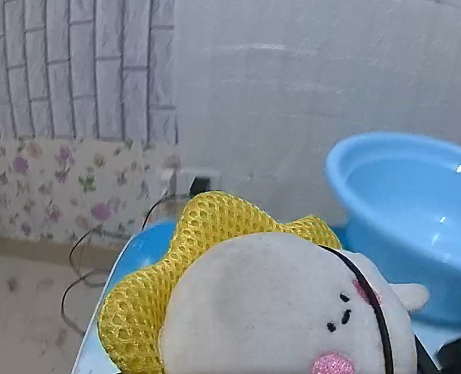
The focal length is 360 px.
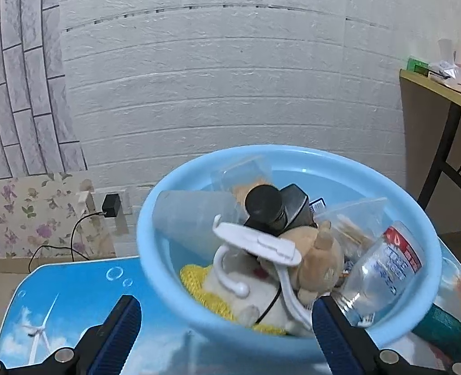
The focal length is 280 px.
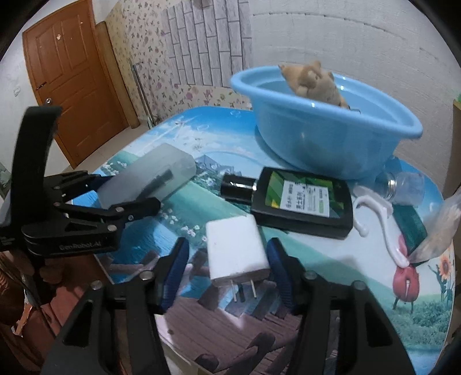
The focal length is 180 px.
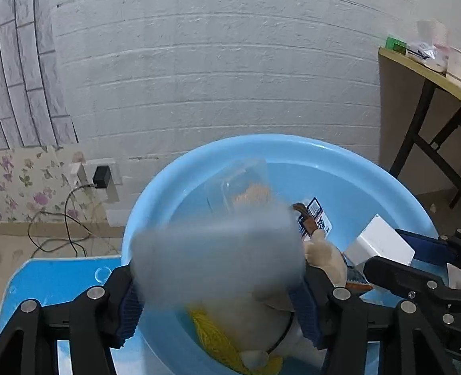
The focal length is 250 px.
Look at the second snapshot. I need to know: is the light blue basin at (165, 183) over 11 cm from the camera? yes
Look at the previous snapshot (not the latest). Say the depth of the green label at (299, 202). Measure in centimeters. 13.5 cm
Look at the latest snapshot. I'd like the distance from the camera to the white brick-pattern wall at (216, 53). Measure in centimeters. 52.3 cm
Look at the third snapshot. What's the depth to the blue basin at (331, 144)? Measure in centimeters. 12.9 cm
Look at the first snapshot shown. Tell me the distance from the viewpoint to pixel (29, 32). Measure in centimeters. 76.1 cm
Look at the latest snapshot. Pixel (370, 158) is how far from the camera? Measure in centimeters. 82.2 cm
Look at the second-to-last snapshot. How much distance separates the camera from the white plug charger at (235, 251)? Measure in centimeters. 11.0 cm
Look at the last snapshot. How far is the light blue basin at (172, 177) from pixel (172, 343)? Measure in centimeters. 13.3 cm
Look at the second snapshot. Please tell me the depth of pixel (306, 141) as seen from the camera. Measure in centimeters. 73.8 cm
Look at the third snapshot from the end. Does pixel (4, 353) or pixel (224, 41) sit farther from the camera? pixel (224, 41)
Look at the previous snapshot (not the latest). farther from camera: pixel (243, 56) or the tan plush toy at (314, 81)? pixel (243, 56)
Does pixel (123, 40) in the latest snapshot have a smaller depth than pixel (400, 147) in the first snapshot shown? no
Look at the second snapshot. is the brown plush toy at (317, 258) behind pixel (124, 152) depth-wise no
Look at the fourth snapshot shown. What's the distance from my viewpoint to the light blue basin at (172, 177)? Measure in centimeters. 20.2 cm
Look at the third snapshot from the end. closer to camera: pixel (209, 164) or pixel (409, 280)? pixel (409, 280)
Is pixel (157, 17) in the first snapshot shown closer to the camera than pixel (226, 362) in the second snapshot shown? no
